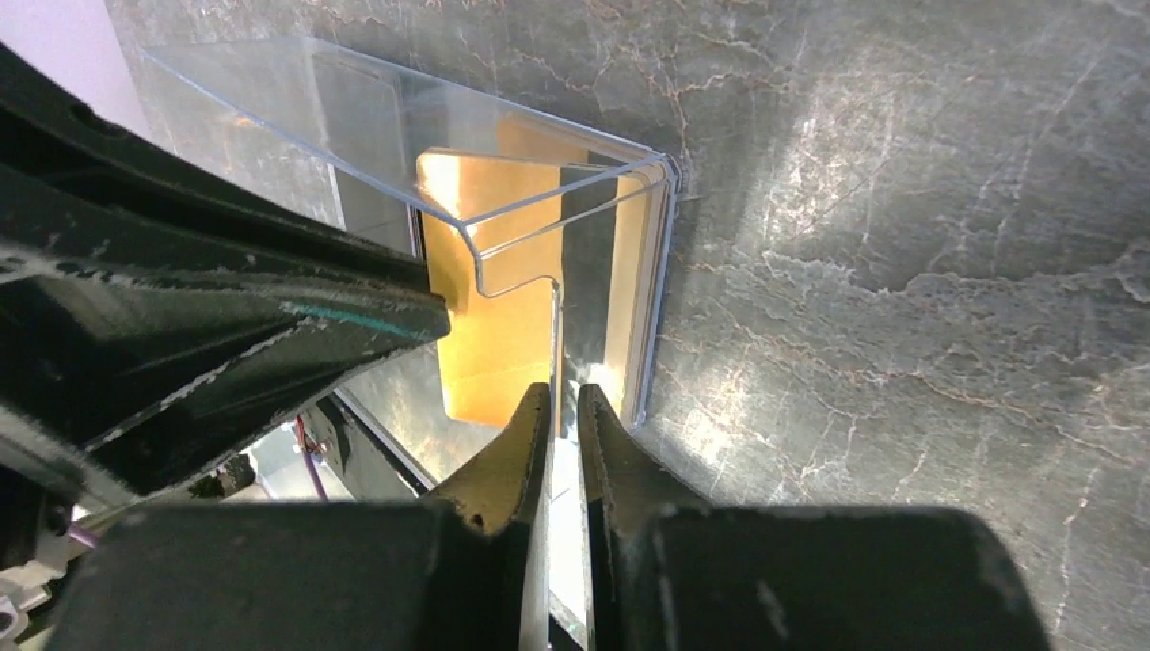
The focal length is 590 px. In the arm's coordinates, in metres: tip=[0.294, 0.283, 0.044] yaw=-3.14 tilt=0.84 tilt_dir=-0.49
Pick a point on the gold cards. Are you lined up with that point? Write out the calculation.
Gold cards: at (490, 327)
Where the gripper would land if it went straight down: (649, 345)
Offset right in the image ≈ -0.028 m
Offset up in the image ≈ 0.009 m
Image right, in the arm's axes = (cos(yaw), sin(yaw)) = (cos(-3.14), sin(-3.14)) = (-1.000, -0.002)
Image up, in the arm's axes = (-sin(yaw), cos(yaw)) = (0.002, -1.000)
Move = offset right · image right + offset up · image up = -0.028 · (-1.000, -0.002) + 0.009 · (0.002, -1.000) = (0.028, -0.009) m
Target = tip + move = (0.294, 0.283) + (0.028, -0.009) = (0.322, 0.274) m
Distance to move = √(0.028² + (-0.009)²) = 0.029 m
Lined up (within 0.02 m)? 0.029 ≥ 0.02, so no
